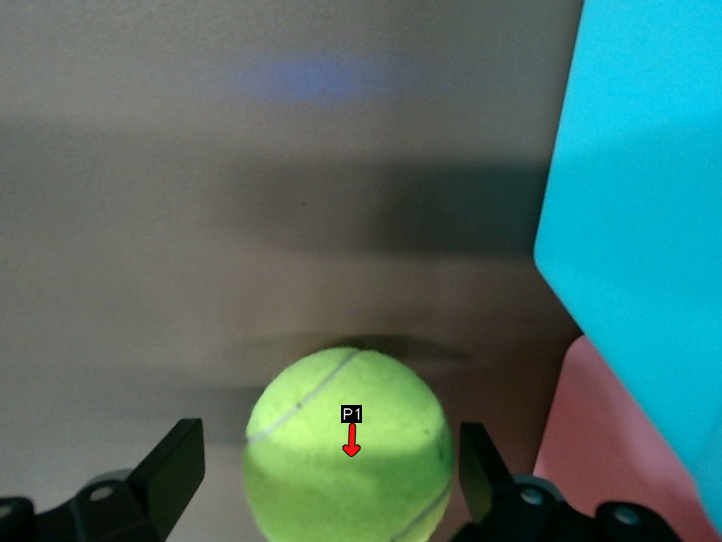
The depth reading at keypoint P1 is 12 centimetres.
